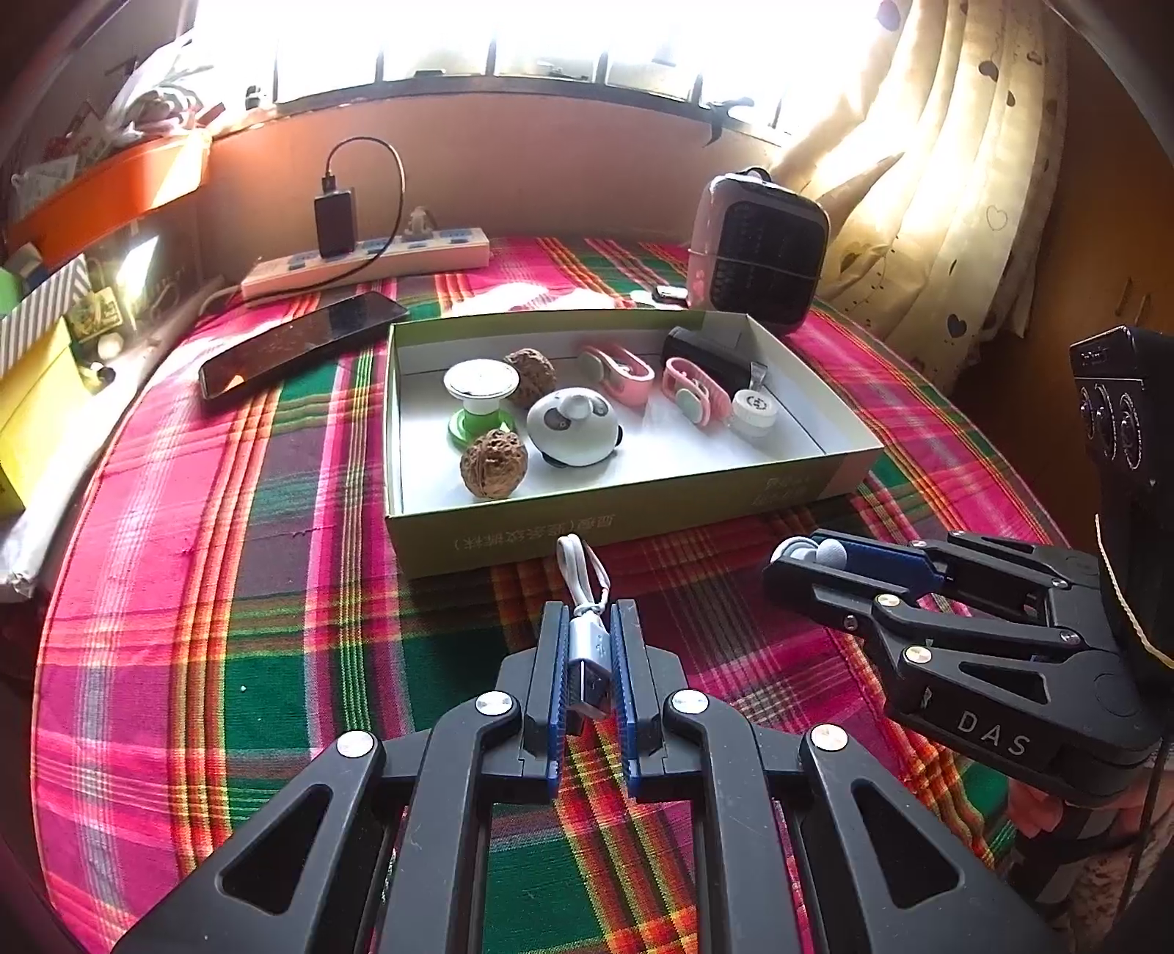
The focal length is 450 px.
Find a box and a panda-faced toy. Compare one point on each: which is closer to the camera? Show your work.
Box: at (475, 534), depth ~ 15.0 cm
Panda-faced toy: at (572, 425), depth ~ 20.5 cm
Comparison: 15.0 < 20.5
Closer: box
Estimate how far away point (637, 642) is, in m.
0.100
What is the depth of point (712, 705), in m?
0.077
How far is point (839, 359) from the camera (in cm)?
36.5
